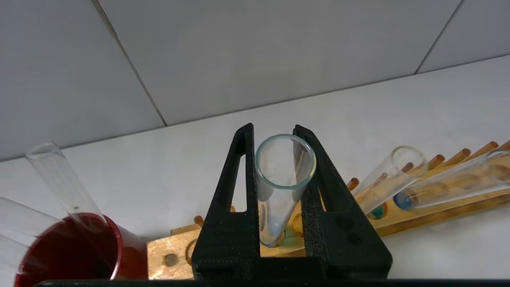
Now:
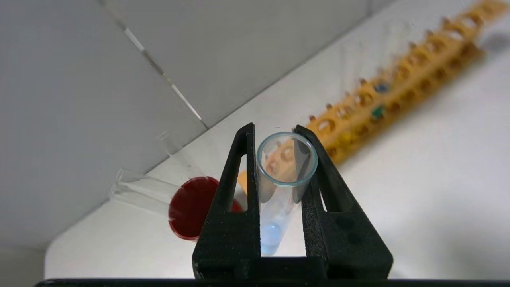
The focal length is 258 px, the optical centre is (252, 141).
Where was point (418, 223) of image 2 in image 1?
out of view
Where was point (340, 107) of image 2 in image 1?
hidden
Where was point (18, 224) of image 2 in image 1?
out of view
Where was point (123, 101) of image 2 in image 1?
[47, 52]
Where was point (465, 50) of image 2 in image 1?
out of view
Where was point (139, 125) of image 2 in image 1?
[69, 91]
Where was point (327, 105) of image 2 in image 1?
hidden
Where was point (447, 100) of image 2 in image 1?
[474, 239]
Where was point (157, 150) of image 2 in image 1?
[91, 128]
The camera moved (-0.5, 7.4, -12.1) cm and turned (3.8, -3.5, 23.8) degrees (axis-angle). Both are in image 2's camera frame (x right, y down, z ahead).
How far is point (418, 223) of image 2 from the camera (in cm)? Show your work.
Same point in image 1: out of view, so can't triangulate
Estimated depth ≈ 30.5 cm
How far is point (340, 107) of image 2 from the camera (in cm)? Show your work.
Same point in image 1: hidden, so can't triangulate
Estimated depth ≈ 32.8 cm
